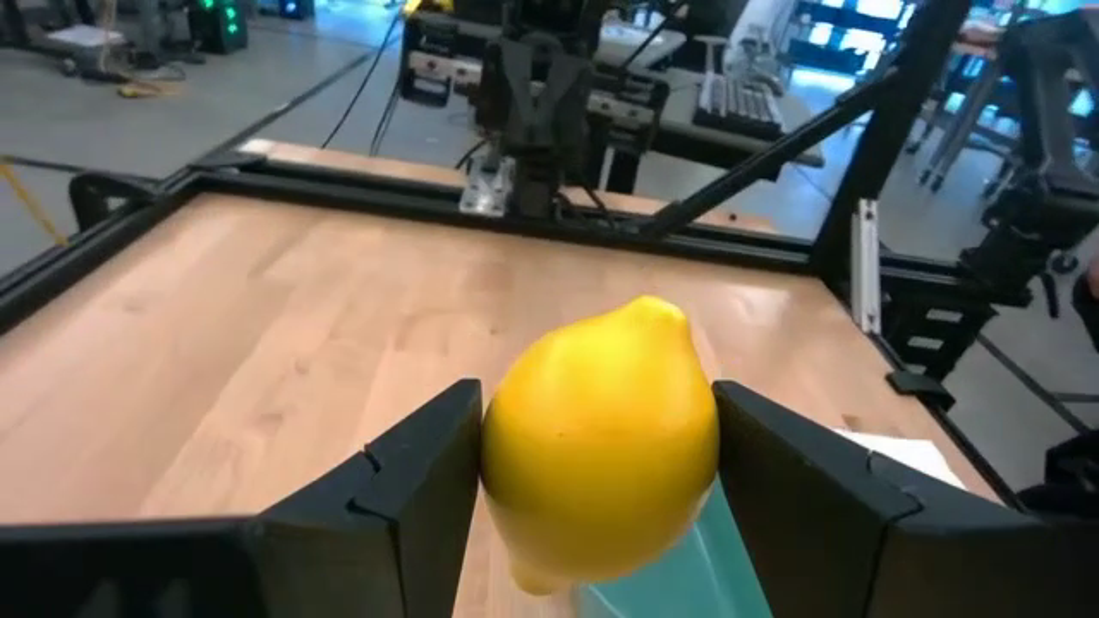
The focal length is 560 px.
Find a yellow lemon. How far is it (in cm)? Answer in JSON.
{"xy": [601, 419], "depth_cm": 8.3}
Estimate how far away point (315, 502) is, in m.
0.062
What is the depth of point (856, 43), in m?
4.675
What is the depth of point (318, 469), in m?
0.335
